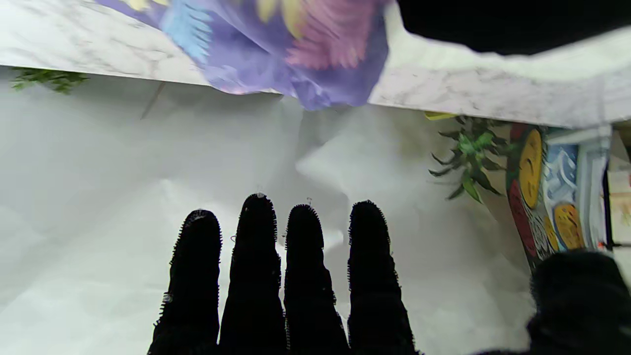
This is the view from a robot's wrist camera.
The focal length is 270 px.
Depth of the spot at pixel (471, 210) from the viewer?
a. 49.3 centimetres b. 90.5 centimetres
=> b. 90.5 centimetres
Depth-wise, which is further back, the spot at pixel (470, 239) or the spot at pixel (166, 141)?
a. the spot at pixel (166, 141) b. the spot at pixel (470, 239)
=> b. the spot at pixel (470, 239)
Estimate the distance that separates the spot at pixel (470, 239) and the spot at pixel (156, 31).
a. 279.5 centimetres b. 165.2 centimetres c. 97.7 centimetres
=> c. 97.7 centimetres
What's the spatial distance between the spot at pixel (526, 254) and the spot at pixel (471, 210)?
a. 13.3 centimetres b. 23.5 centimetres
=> b. 23.5 centimetres
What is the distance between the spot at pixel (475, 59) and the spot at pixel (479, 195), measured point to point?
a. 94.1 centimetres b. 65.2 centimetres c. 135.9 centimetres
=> b. 65.2 centimetres
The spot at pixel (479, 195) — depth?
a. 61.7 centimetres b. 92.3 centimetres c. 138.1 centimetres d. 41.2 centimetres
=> b. 92.3 centimetres
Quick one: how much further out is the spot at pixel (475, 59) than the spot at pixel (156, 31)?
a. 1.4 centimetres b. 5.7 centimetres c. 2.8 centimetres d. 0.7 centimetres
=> b. 5.7 centimetres
